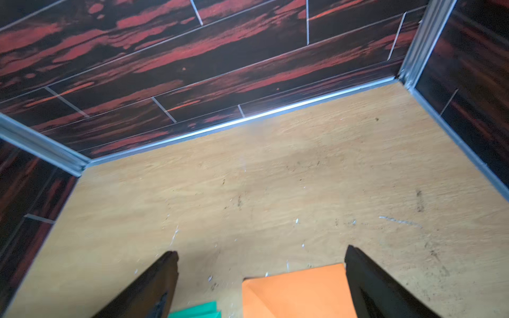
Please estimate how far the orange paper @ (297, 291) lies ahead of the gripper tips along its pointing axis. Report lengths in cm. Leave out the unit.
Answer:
12.0
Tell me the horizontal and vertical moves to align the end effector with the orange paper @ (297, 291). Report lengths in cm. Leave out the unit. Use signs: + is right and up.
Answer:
6.9, -24.8
